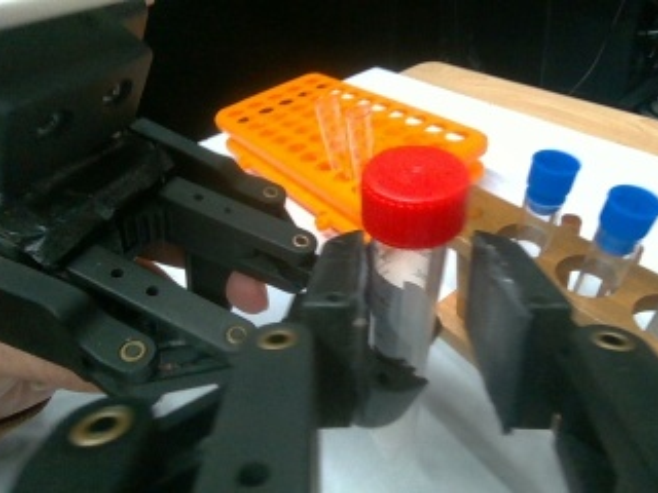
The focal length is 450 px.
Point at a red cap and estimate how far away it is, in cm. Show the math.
Location: (414, 175)
Edges: (362, 197), (465, 197)
Apparent size = 465 - 362 = 103 px
Real size ≈ 1.5 cm
Depth = focal length × real size / apparent size = 450 × 1.5 / 103 = 6.6 cm
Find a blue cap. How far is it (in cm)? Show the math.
Location: (632, 210)
Edges: (610, 251), (641, 189)
Apparent size = √((641 - 610)² + (251 - 189)²) = 69 px
Real size ≈ 2.2 cm
Depth = focal length × real size / apparent size = 450 × 2.2 / 69 = 14.3 cm
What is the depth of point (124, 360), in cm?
7.7
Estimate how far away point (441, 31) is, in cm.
151.7
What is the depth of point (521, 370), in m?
0.095
